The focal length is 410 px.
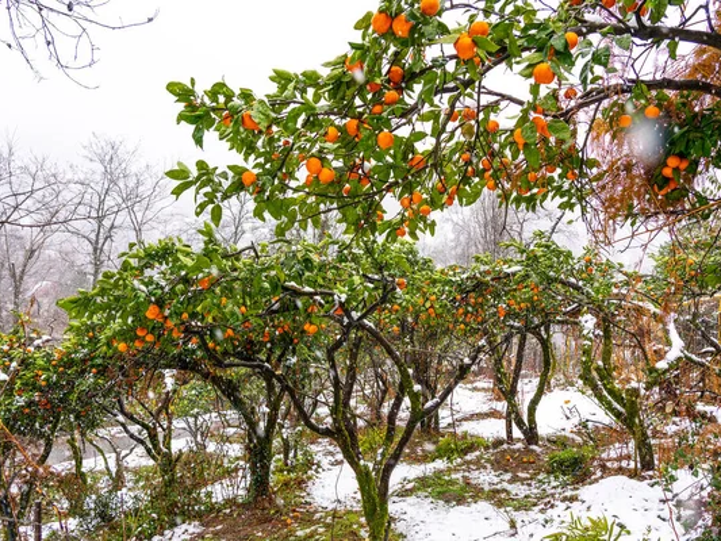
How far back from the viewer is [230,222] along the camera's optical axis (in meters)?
21.2

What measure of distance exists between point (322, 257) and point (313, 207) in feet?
4.80

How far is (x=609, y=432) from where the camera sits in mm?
5663

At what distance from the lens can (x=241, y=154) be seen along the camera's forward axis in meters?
1.60

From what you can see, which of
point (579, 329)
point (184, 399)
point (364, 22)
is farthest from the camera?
point (184, 399)

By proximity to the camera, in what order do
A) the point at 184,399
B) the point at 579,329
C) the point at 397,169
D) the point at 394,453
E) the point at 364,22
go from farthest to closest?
the point at 184,399, the point at 579,329, the point at 394,453, the point at 397,169, the point at 364,22

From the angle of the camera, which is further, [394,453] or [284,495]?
[284,495]

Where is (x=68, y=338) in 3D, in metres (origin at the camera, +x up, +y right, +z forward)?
(-0.73, -3.11, 4.39)

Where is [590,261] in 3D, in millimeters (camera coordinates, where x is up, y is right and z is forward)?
(106, 2749, 4918)

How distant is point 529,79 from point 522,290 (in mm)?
4236

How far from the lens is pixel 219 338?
3.30 meters

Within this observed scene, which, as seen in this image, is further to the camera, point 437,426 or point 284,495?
point 437,426

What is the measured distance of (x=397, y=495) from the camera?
525 centimetres

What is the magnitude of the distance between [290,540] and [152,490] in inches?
88.2

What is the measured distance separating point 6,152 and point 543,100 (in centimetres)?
1933

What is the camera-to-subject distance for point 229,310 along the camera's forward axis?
2.21 metres

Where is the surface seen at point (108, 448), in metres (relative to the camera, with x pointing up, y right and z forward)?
(-5.17, -7.32, 12.00)

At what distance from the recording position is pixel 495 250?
1438 centimetres

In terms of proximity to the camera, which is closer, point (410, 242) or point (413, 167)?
point (413, 167)

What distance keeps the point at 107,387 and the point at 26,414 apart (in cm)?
138

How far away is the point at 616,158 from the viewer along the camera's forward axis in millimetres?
1772

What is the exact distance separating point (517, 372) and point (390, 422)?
366 cm

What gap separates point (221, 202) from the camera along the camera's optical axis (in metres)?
1.58
